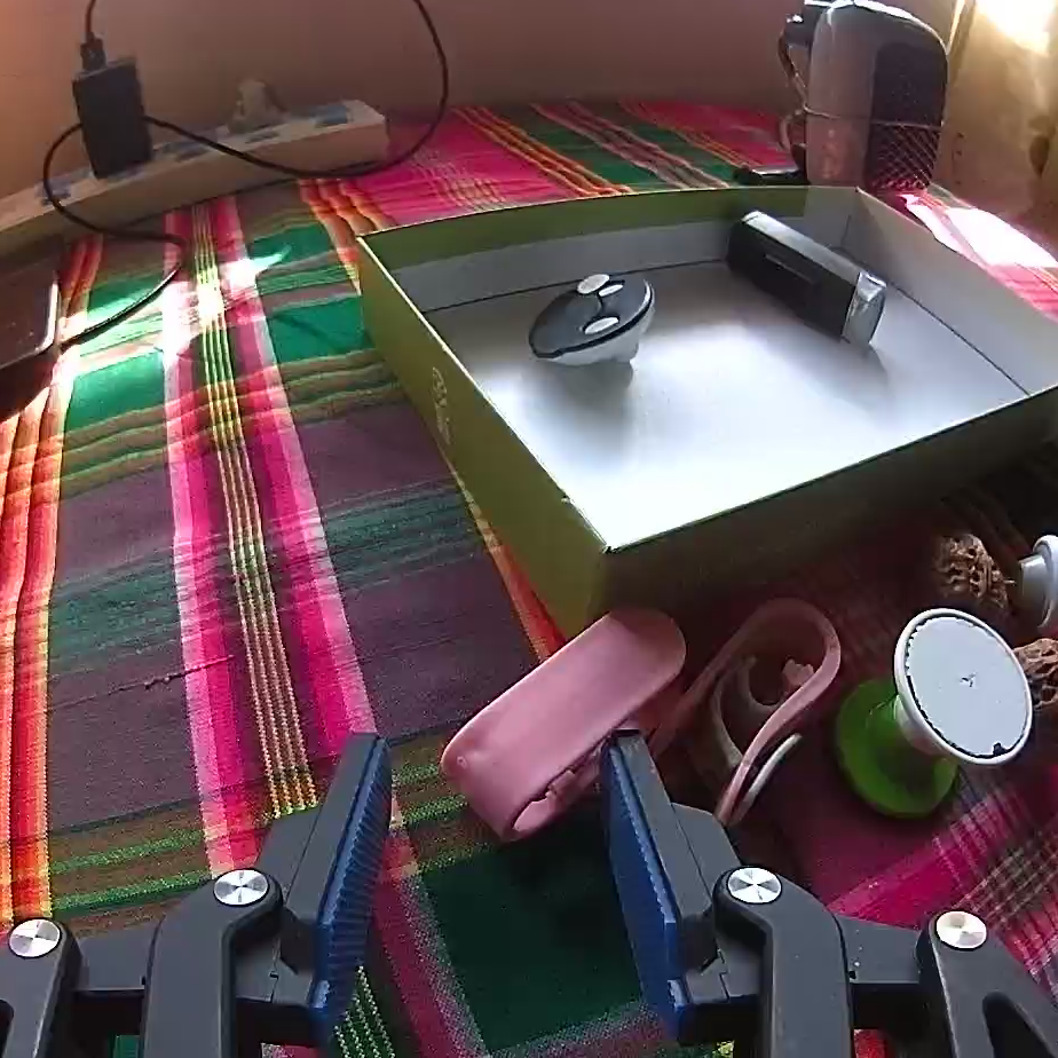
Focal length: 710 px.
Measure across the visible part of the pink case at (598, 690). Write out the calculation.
True size ≈ 4.9 cm
Edges: (471, 806), (674, 622)
Apparent size = √((674 − 471)² + (806 − 622)²) = 274 px
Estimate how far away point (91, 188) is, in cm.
30.3
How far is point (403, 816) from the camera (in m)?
0.13
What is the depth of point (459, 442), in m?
0.17
